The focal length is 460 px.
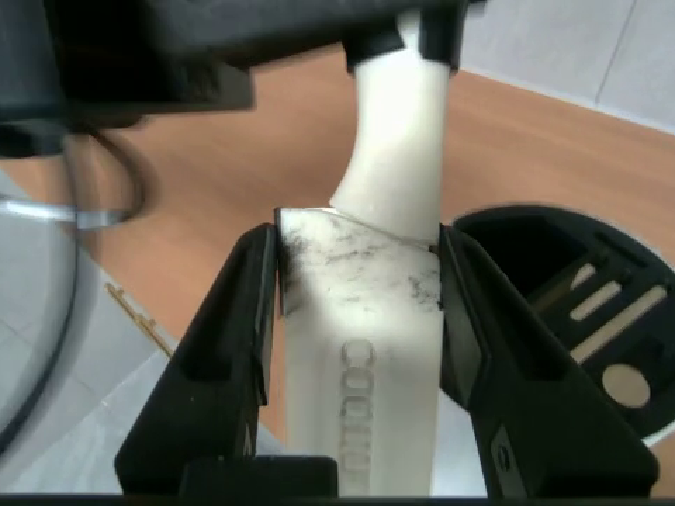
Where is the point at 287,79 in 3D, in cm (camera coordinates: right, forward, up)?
(-9.1, 83.5, 31.6)

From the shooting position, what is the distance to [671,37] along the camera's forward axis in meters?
0.544

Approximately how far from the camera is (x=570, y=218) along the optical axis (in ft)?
0.928

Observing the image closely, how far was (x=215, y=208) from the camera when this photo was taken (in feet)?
2.078

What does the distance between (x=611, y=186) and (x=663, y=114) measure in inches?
5.19

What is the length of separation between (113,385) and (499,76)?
1.283 m

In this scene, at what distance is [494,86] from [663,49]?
224mm

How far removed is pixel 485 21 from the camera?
67.8 cm

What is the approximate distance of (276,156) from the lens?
692 millimetres

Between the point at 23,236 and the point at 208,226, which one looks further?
the point at 23,236

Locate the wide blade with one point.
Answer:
(359,350)

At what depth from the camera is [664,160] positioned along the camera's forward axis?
59.4 cm

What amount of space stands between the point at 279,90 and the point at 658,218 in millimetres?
602

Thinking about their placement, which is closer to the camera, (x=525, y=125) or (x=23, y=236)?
(x=525, y=125)

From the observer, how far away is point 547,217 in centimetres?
28.4

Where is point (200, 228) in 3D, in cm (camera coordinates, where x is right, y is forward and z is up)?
(-18.4, 61.2, 3.3)

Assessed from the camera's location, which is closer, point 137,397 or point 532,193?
point 532,193

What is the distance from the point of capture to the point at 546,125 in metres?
0.660
